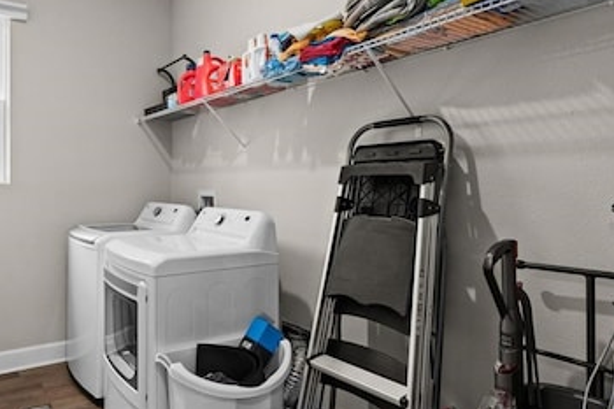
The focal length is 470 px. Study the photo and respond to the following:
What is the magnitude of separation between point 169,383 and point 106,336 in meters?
0.66

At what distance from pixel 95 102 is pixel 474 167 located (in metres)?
2.47

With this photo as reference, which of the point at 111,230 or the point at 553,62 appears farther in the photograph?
the point at 111,230

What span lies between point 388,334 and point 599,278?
0.73 m

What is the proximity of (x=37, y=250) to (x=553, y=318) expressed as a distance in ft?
9.02

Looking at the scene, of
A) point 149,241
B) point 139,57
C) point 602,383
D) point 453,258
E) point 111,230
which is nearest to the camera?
point 602,383

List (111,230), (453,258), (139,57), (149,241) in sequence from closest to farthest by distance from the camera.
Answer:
(453,258) → (149,241) → (111,230) → (139,57)

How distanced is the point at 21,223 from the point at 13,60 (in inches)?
41.4

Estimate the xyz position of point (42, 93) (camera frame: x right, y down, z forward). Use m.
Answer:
(-1.74, -0.73, 2.79)

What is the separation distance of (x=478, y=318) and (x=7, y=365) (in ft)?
8.84

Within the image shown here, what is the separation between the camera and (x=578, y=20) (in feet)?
4.95

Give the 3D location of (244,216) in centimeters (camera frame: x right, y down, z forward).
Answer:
(-32, 6, 225)

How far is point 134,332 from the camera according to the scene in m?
1.97

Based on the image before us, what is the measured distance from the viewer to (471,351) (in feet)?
5.74

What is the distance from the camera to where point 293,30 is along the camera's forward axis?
2087 mm

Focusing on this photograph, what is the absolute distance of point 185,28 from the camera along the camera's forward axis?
3240 millimetres

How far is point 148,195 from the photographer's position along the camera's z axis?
10.9ft

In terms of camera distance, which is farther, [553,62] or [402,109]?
[402,109]

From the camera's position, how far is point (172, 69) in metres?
3.36

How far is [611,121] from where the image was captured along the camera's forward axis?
1461 mm

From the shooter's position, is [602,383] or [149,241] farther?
[149,241]

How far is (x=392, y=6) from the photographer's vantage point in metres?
1.64

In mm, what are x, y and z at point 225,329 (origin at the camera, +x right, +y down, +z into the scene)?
(-363, 529, 1995)
